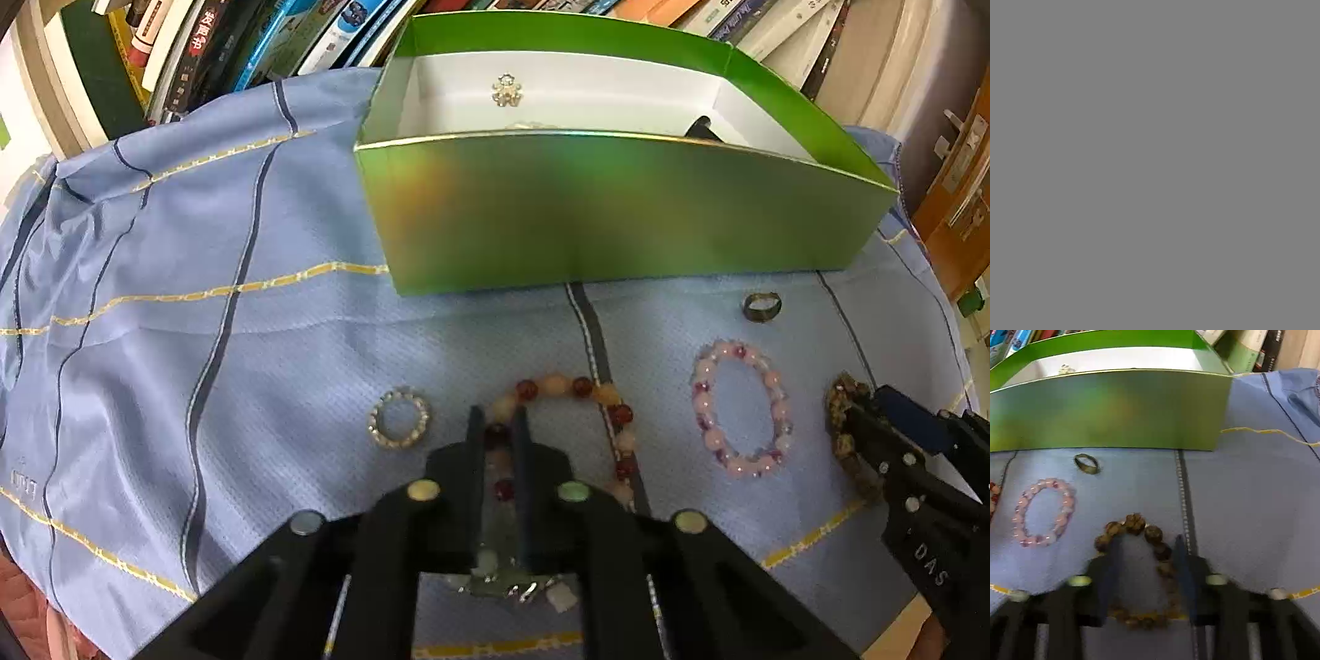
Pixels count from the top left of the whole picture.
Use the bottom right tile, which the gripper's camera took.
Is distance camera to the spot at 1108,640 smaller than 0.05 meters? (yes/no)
no

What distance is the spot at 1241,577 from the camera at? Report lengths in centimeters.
I'd say 11.7 centimeters.

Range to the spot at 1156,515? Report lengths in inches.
5.6 inches, roughly.

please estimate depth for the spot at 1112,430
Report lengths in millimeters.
Roughly 160 millimeters.

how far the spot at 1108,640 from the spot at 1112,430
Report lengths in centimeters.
About 15.0 centimeters.

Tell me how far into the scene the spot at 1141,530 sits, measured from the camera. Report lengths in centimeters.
The camera is 13.6 centimeters from the spot at 1141,530.

